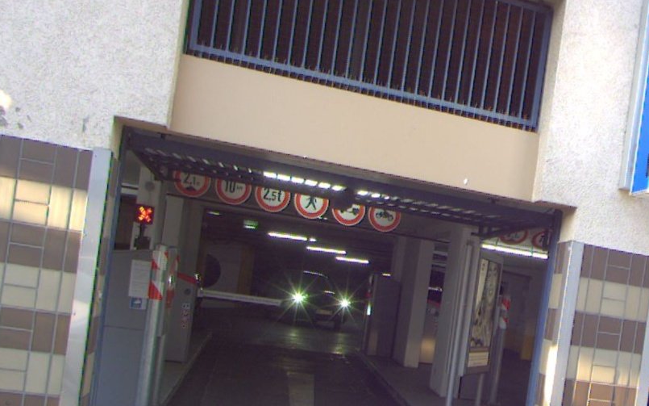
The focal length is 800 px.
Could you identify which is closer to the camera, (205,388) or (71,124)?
(71,124)

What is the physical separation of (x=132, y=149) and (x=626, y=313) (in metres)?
3.71

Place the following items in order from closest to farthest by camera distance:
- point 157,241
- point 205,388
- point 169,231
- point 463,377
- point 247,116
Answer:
point 247,116 < point 463,377 < point 205,388 < point 157,241 < point 169,231

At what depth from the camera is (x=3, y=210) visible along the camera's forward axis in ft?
18.0

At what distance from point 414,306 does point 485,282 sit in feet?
15.4

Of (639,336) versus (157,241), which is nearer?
(639,336)

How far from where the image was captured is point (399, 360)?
45.4ft

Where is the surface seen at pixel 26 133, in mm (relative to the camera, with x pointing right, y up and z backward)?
(-1783, 378, -5593)

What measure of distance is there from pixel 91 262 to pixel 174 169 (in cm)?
278

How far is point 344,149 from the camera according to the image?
5.87 metres

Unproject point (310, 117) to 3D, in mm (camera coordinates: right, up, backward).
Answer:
(-66, 561, -5855)

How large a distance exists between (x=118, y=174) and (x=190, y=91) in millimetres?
744

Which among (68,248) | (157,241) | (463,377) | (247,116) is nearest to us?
(68,248)

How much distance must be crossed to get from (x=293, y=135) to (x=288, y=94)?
0.88 feet

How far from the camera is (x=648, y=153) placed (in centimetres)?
554

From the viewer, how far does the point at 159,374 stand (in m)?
7.59

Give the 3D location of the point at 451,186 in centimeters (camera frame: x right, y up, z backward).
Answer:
(93, 12, -589)

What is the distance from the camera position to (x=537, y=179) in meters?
5.93

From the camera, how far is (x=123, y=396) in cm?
706

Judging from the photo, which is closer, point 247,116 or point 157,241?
point 247,116

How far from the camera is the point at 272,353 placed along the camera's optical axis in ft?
46.4

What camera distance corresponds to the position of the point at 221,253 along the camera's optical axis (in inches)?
1321

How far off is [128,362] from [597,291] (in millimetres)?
3922
